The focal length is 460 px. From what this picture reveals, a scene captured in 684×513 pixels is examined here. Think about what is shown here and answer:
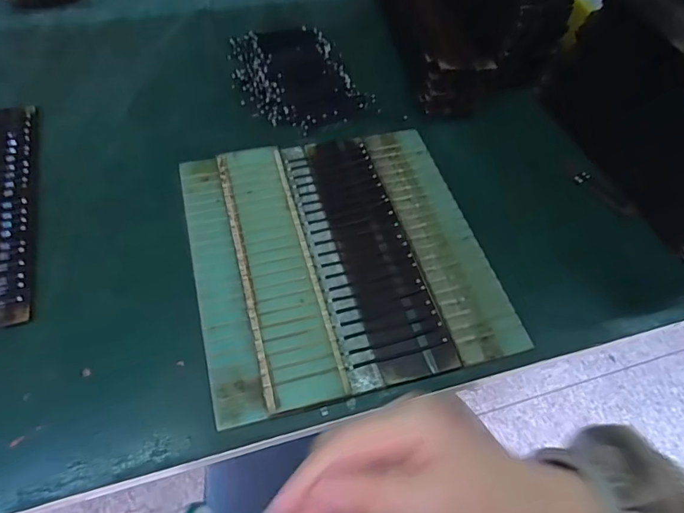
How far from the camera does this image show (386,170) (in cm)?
48.3

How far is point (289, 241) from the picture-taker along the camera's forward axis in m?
0.417

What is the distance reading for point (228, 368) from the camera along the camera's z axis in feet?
1.160

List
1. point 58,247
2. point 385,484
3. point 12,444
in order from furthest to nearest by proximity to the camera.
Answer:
point 58,247 > point 12,444 > point 385,484

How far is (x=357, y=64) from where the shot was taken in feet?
1.901

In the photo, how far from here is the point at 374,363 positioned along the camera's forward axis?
0.369m

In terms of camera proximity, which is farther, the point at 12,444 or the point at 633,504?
the point at 12,444

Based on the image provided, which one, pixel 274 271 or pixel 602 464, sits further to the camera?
pixel 274 271

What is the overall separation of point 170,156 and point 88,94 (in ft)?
0.443

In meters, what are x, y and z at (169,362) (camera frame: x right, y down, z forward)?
(-0.135, 0.082, 0.357)

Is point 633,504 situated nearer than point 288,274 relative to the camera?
Yes

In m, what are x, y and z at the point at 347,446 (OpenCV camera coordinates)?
(0.003, 0.089, 0.216)

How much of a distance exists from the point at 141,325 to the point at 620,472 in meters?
0.340

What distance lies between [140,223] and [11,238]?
4.22 inches

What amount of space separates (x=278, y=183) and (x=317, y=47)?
7.72 inches

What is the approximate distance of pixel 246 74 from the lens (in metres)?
0.519

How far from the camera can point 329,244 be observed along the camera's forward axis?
425 millimetres

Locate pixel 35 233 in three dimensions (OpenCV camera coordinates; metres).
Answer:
(-0.275, -0.021, 0.406)

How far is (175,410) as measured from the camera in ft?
1.109

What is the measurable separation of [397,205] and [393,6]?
297mm

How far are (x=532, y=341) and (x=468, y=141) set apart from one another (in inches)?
9.28

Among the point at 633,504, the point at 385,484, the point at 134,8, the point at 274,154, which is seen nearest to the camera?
the point at 385,484

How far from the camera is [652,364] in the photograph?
1235 millimetres
